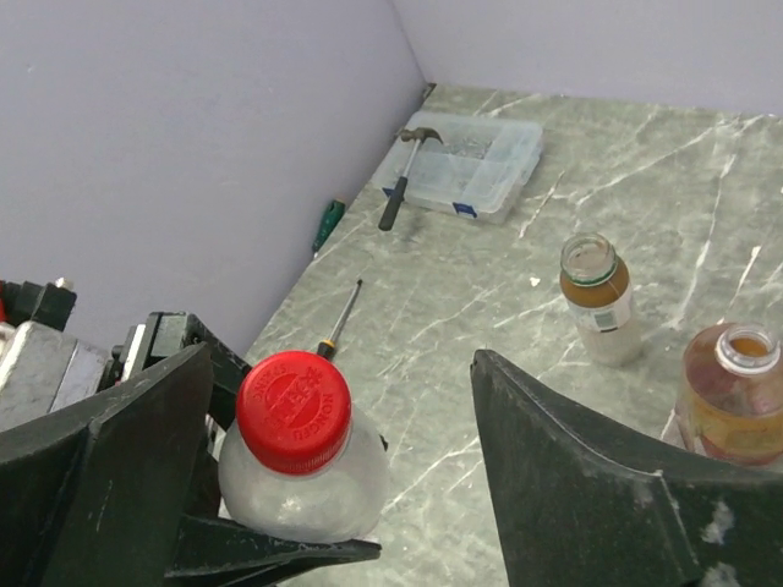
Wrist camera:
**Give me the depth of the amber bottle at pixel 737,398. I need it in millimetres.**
328 mm

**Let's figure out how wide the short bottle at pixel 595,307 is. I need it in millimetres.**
50 mm

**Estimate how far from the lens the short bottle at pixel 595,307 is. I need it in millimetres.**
422 mm

